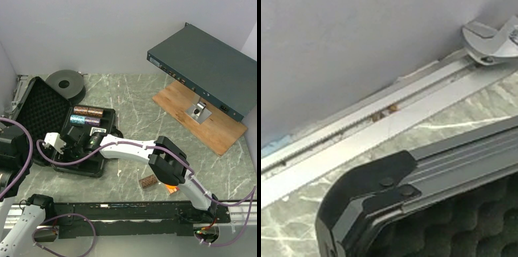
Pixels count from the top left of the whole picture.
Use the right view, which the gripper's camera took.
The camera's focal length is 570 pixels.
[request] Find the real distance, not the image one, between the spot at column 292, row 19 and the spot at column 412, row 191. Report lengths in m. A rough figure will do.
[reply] 0.20 m
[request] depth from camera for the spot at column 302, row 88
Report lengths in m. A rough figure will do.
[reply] 0.49 m
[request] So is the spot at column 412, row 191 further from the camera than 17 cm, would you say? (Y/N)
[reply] Y
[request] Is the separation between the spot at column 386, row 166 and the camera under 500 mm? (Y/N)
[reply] Y
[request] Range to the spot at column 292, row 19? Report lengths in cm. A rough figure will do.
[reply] 40 cm
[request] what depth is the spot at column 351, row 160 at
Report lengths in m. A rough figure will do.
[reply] 0.51 m
